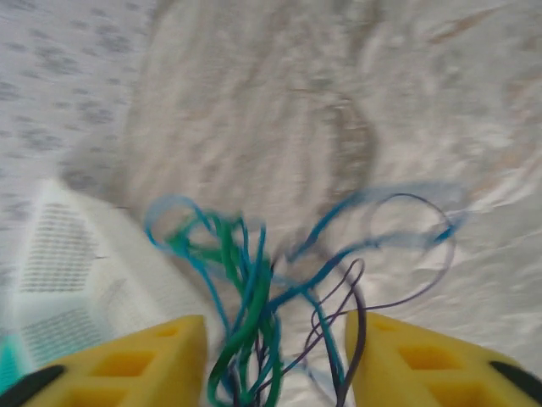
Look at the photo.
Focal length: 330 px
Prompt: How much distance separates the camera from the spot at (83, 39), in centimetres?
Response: about 47.2 centimetres

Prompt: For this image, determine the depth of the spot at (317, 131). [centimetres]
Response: about 33.3 centimetres

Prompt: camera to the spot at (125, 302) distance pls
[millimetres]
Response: about 500 millimetres

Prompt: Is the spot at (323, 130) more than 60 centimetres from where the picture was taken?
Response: no

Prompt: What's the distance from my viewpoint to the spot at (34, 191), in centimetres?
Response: about 50.6 centimetres

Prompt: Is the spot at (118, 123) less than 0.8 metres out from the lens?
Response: yes

